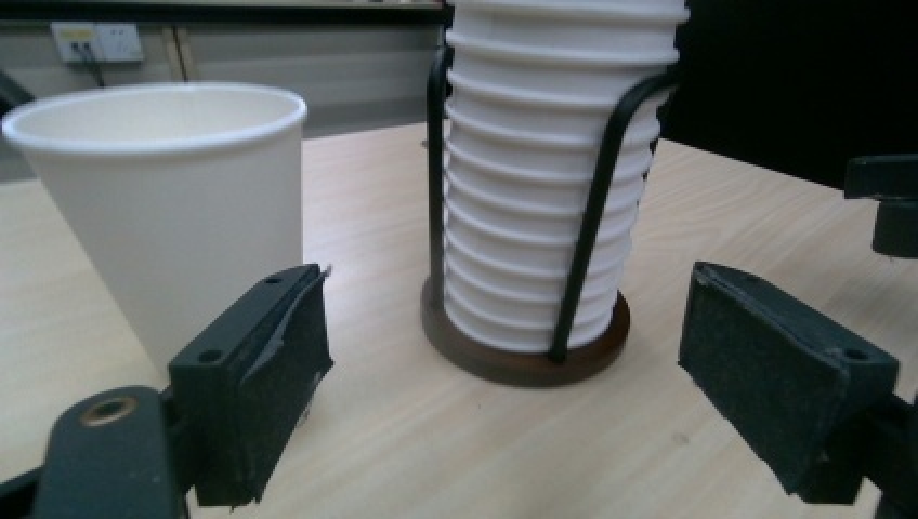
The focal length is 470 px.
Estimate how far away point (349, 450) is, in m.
0.176
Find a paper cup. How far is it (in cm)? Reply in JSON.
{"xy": [163, 161], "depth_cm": 13.4}
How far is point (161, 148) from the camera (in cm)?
13.2
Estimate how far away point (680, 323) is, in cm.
25.2
